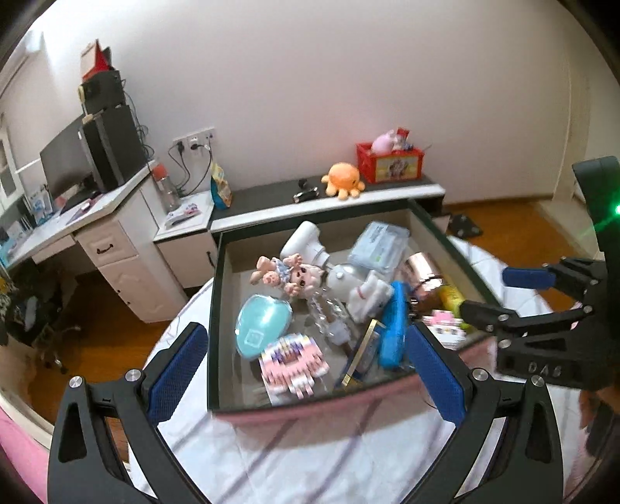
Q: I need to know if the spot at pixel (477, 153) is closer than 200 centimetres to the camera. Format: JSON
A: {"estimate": true}
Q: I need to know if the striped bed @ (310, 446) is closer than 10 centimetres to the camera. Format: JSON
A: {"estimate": false}
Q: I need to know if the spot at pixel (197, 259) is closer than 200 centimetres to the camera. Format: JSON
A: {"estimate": true}
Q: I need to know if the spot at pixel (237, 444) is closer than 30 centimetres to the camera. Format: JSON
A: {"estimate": true}
